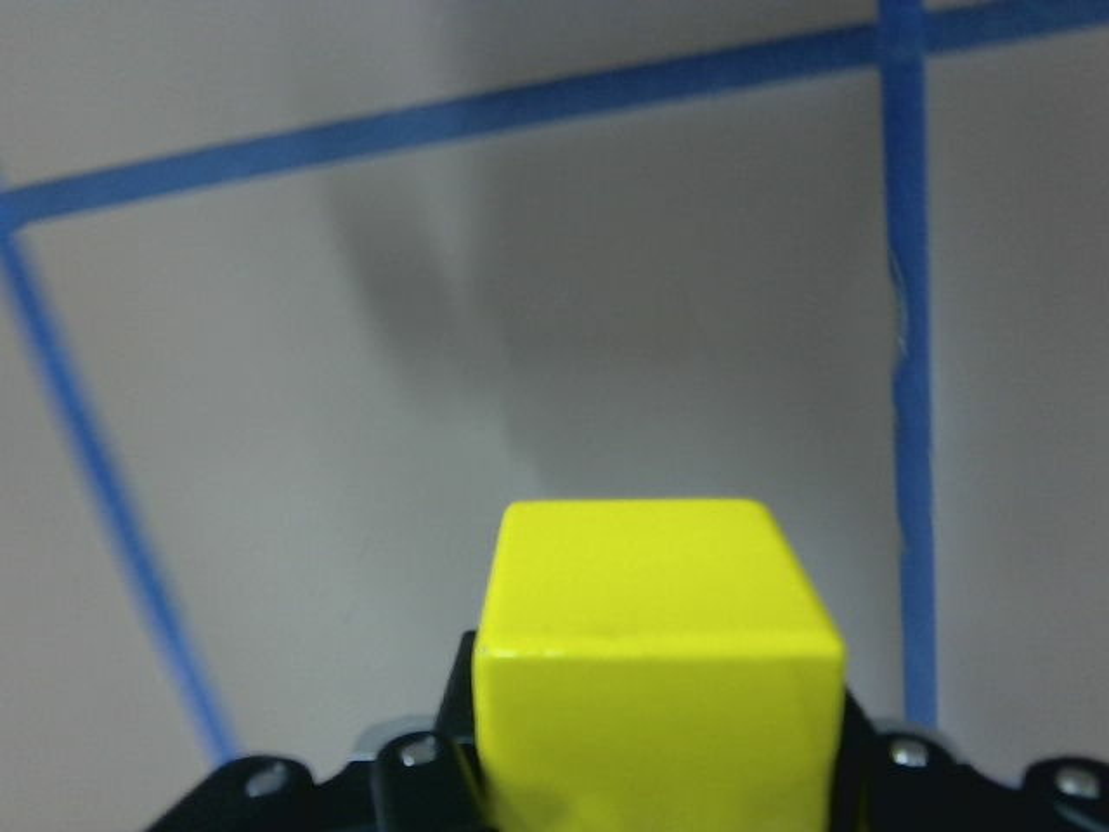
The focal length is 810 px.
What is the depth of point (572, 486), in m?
0.245
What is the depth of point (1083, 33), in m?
0.192
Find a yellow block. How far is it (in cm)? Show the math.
Location: (661, 649)
Edge pixels: (473, 665), (843, 665)
Span in pixels = 843 − 473 = 370 px
Actual span ≈ 5.0 cm
Depth = focal length × actual span ÷ span in pixels = 810 × 5.0 ÷ 370 = 10.9 cm
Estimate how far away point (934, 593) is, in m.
0.249
